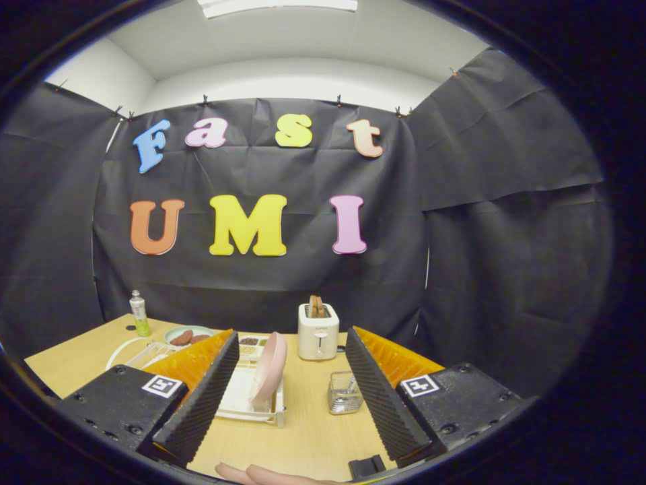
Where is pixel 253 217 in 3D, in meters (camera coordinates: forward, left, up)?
(0.846, 0.280, 0.116)

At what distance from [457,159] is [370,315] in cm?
87.9

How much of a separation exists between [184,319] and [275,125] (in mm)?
1110

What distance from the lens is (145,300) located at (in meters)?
0.720

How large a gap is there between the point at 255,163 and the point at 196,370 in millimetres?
919

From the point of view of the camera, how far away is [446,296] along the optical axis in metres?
0.804

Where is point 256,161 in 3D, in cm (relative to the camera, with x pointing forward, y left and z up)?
(83.7, 27.2, 40.2)

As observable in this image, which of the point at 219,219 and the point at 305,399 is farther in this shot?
the point at 219,219

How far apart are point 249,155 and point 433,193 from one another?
843 mm

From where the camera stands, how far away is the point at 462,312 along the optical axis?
0.688m

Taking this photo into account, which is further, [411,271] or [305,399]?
[411,271]

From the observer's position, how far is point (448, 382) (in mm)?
59

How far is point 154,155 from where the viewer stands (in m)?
0.717

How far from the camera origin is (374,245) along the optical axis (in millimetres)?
948

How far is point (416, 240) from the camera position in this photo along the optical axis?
37.87 inches

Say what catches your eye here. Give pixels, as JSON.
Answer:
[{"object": "pink plate", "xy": [270, 369]}, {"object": "dish rack", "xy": [246, 408]}, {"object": "wire basket", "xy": [344, 393]}]

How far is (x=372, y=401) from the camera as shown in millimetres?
74
